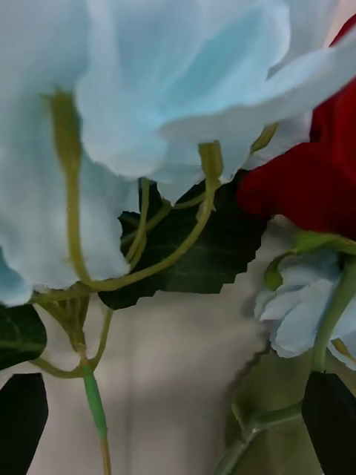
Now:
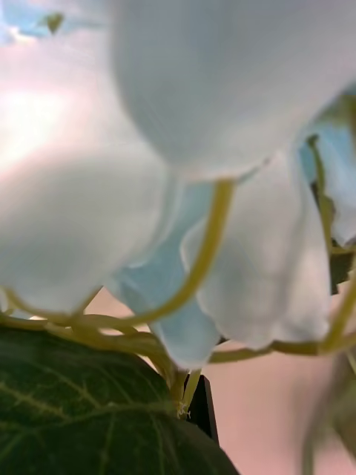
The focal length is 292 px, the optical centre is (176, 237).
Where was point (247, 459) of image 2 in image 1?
out of view
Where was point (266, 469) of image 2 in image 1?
out of view
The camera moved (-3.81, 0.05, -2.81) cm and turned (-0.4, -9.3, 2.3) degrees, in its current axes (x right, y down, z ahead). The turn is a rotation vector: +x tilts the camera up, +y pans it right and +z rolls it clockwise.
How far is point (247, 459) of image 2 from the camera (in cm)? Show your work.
In image 1: out of view, so can't triangulate
Depth ≈ 17.0 cm
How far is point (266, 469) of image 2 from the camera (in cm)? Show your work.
In image 1: out of view, so can't triangulate
Depth ≈ 17.1 cm
